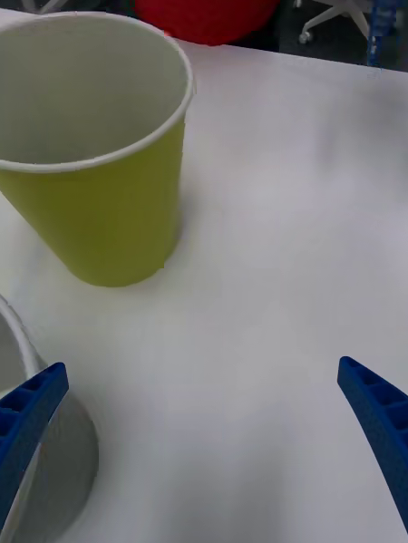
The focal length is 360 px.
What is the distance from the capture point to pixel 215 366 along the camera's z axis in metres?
0.404

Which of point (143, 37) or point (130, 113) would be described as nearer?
point (143, 37)

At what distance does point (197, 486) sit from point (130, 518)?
0.068 m

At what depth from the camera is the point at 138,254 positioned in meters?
0.392

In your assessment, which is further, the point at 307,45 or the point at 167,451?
the point at 307,45

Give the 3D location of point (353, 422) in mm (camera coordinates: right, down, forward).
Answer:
(159, 161, 377)

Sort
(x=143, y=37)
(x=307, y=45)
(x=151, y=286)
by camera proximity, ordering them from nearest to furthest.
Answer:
(x=143, y=37)
(x=151, y=286)
(x=307, y=45)

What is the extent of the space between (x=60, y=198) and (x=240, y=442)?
291 mm

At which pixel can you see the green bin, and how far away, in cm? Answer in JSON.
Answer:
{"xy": [108, 195], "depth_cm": 27.9}

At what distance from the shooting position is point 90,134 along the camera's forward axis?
1.400ft

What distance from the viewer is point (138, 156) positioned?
0.258 metres

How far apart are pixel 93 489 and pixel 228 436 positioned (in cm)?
14.1

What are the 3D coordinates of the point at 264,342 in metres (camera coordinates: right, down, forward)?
(0.071, 0.083, 0.419)

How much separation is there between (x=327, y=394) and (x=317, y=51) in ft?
7.007

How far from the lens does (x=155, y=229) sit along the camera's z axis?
0.376m

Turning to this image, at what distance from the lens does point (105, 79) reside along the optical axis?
1.233 ft

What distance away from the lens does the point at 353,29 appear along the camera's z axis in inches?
80.74

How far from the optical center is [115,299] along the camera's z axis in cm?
44.2
